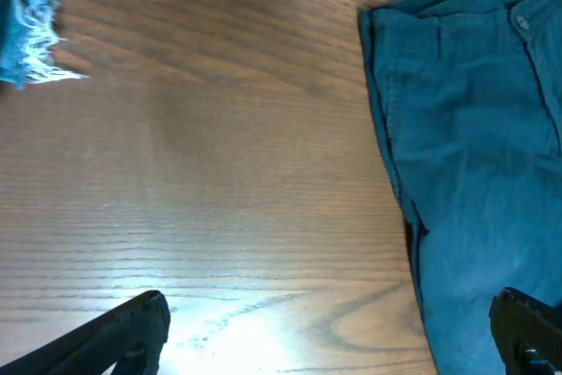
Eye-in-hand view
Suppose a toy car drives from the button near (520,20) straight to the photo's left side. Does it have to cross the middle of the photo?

yes

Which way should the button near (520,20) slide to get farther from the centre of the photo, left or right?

right

